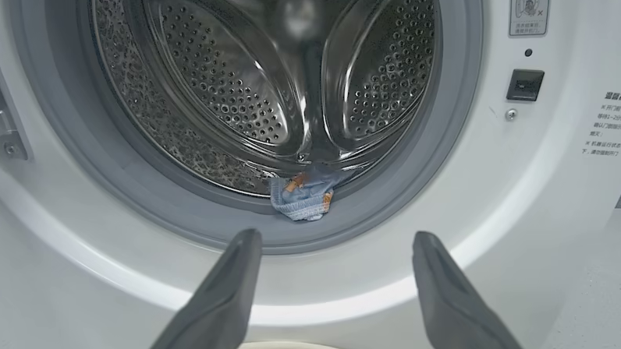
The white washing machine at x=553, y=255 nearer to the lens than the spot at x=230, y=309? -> no
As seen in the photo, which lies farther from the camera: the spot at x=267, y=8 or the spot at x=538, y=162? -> the spot at x=267, y=8
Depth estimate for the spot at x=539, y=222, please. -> 0.293 m
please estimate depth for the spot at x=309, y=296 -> 0.386 m
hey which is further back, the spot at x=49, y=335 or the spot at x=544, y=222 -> the spot at x=49, y=335
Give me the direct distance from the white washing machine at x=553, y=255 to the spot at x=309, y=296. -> 0.232 m
